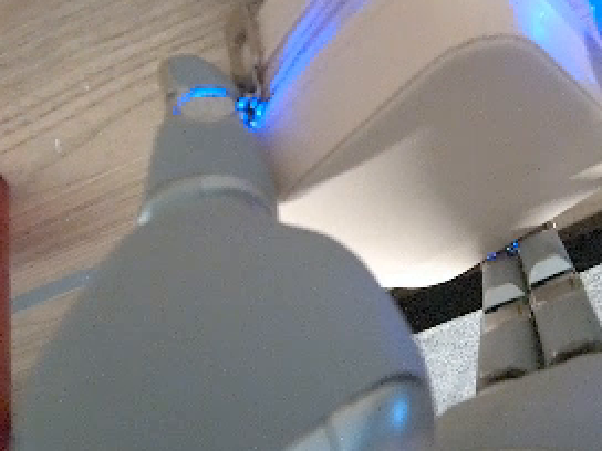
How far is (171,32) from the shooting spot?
0.215m

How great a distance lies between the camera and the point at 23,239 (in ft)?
1.109

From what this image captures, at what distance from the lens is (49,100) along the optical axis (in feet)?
0.797

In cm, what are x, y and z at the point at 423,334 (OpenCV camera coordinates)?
(11.6, 9.7, 45.5)

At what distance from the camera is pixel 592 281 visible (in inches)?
15.55

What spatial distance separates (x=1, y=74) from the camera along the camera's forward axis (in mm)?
230

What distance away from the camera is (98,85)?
23.8cm

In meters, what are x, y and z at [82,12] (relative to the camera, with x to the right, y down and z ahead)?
(-0.072, -0.069, 0.207)

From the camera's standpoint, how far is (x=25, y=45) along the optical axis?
0.219 meters

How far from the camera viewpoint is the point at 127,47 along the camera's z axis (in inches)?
8.70

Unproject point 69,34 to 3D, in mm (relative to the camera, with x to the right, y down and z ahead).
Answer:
(-79, -64, 215)

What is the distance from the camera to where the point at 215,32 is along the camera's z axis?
21.5 centimetres
